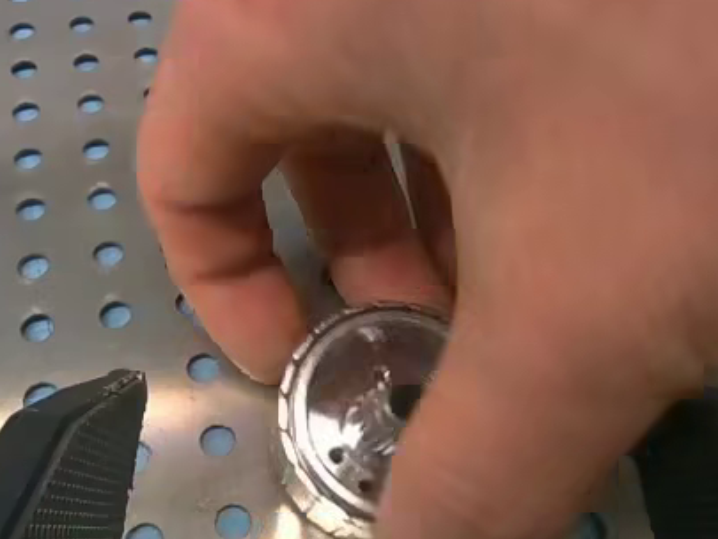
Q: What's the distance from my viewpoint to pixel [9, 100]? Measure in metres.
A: about 0.181 m
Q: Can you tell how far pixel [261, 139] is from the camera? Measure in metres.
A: about 0.095 m
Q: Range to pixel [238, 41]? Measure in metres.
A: about 0.080 m
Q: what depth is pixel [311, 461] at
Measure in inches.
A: about 4.4 in
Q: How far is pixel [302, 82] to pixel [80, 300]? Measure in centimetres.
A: about 9.5 cm
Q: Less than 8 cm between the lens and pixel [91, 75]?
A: no
